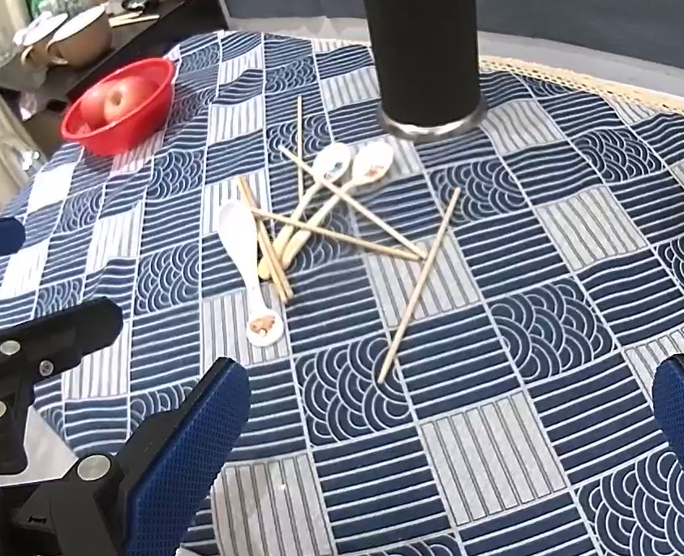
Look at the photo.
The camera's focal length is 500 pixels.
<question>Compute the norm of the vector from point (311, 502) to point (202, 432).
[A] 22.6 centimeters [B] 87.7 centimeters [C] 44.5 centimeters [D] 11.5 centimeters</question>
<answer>A</answer>
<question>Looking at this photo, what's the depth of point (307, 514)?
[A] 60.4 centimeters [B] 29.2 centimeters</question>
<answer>B</answer>
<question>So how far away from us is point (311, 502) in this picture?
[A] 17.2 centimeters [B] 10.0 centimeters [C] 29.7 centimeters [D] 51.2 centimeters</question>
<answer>C</answer>
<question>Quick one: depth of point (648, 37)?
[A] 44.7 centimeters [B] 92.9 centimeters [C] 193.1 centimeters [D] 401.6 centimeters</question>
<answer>A</answer>
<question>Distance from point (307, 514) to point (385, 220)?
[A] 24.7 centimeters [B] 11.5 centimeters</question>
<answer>A</answer>
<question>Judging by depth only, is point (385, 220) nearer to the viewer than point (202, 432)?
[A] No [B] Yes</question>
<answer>A</answer>
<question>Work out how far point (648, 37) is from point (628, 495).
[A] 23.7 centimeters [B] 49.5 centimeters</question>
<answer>B</answer>
